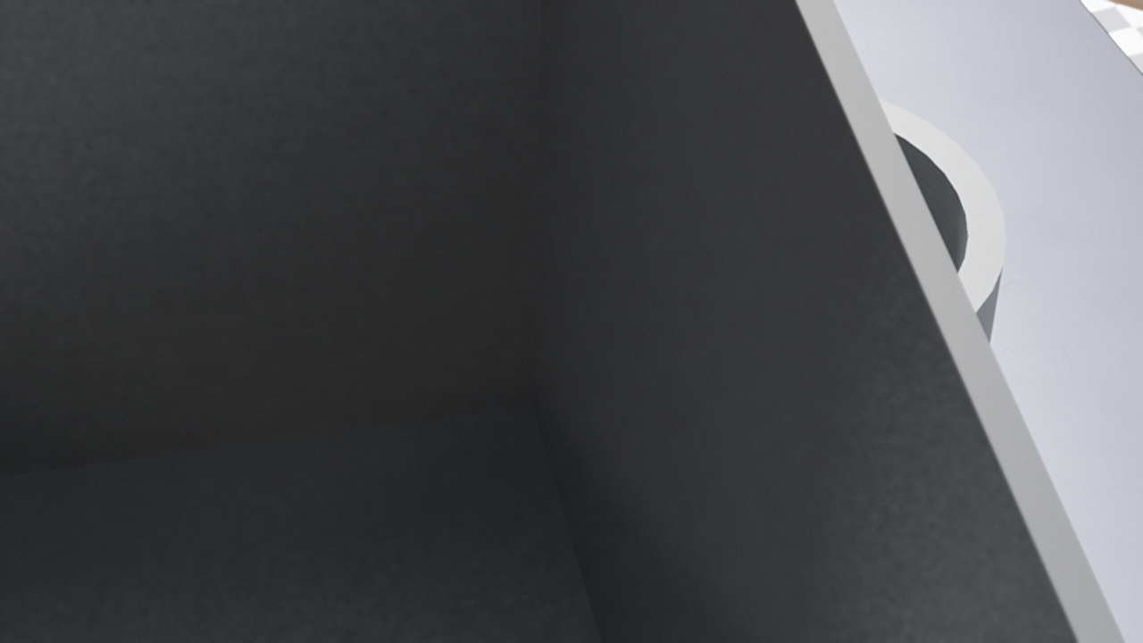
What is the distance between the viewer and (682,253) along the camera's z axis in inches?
18.69

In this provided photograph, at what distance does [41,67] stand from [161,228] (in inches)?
1.82

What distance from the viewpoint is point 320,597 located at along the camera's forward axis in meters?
0.60

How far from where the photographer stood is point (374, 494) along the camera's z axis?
0.62 m

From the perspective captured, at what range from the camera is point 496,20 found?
22.43 inches

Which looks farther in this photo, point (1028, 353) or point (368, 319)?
point (1028, 353)

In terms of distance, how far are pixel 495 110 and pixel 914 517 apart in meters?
0.23

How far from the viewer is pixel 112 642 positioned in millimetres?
591

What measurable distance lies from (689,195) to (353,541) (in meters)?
0.17

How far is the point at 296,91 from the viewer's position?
1.874ft

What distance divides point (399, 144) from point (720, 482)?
0.464 feet

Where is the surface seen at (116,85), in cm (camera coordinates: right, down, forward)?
(-8.4, -4.3, 56.1)

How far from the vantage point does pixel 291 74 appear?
0.57 meters

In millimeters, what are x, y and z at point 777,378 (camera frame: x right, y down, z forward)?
(29, 8, 424)

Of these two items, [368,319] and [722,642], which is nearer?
[722,642]

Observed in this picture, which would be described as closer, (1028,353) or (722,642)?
(722,642)

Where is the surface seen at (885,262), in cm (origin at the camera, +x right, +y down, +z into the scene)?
(3.7, -0.7, 36.3)

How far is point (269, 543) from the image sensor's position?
2.005 ft

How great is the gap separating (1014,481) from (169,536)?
31.3 centimetres

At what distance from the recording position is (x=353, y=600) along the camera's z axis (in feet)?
1.97

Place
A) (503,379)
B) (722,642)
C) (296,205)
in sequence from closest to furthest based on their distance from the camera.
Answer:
1. (722,642)
2. (296,205)
3. (503,379)

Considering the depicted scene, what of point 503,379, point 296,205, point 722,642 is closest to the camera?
point 722,642

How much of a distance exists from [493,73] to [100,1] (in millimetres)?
77
